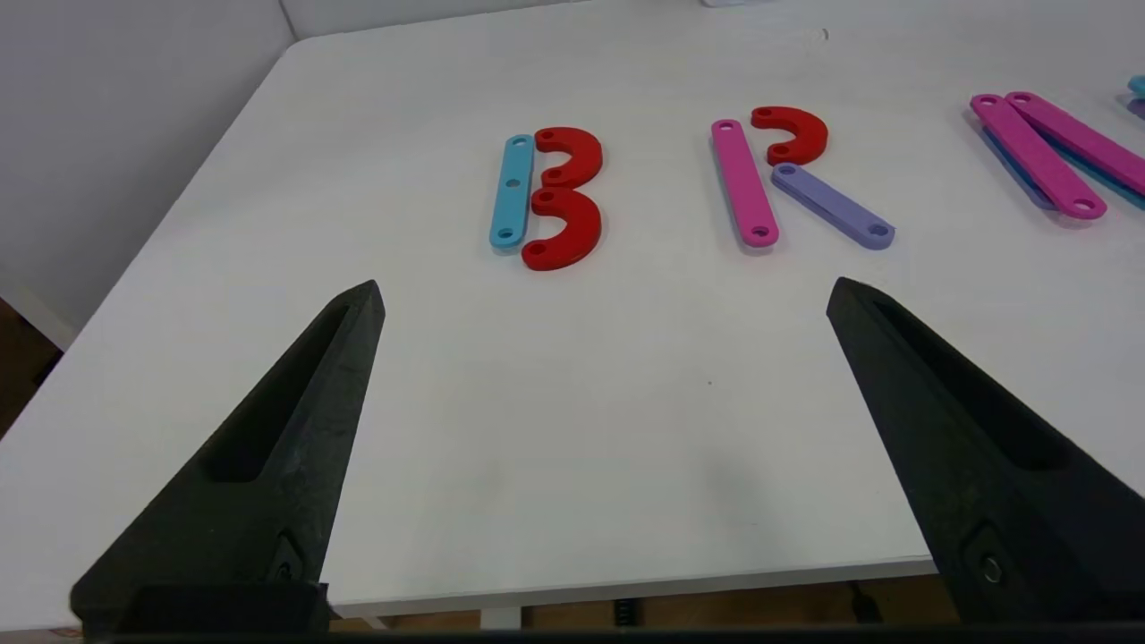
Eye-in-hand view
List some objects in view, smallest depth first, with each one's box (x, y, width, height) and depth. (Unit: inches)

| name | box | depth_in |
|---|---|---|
| pink plastic strip | [971, 94, 136, 125] | 11.6 |
| purple plastic strip | [771, 163, 124, 87] | 12.1 |
| pink plastic strip | [711, 120, 68, 128] | 12.1 |
| pink plastic strip | [1006, 92, 139, 102] | 12.4 |
| red curved piece | [522, 187, 79, 84] | 13.0 |
| light blue plastic strip | [489, 134, 45, 116] | 13.2 |
| red curved piece | [751, 106, 77, 60] | 14.5 |
| red curved piece | [534, 127, 69, 62] | 15.1 |

